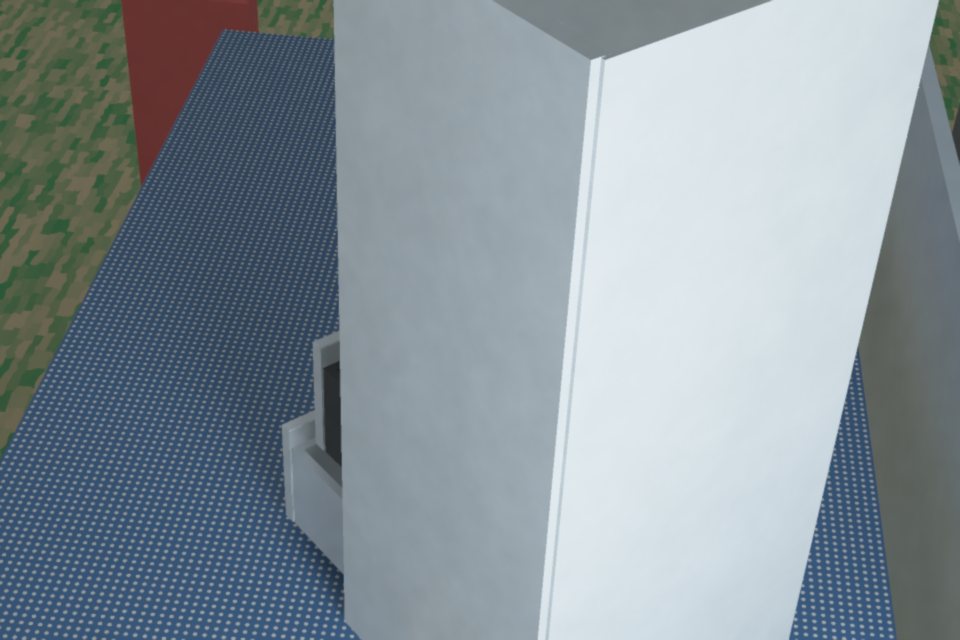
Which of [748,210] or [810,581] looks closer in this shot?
[748,210]

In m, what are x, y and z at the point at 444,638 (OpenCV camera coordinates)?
(-0.028, 0.255, 1.271)

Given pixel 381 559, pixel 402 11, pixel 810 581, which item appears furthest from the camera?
pixel 810 581

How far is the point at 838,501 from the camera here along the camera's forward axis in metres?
1.576

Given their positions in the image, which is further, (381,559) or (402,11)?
(381,559)

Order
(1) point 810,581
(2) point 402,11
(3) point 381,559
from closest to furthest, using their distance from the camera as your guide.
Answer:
(2) point 402,11 → (3) point 381,559 → (1) point 810,581

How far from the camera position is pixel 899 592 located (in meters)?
1.763

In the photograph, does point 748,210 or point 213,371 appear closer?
point 748,210

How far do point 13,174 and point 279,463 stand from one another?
2094 mm

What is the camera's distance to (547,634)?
3.762ft

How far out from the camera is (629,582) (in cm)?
118.1

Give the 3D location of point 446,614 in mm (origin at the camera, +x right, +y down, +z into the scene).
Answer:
(-26, 232, 1253)

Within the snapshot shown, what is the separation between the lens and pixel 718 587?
4.194 ft

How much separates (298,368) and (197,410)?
0.122m

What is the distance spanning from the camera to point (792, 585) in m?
1.366

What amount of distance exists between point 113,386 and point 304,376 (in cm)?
20.0

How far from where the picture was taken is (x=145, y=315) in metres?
1.770

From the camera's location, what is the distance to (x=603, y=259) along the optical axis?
0.955 metres

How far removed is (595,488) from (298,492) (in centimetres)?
46.0

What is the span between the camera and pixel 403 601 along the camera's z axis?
51.55 inches

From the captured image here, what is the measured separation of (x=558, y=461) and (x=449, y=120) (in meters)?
0.234

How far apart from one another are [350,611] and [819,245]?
1.830 ft

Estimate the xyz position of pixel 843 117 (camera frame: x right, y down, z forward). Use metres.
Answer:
(0.238, -0.133, 1.041)
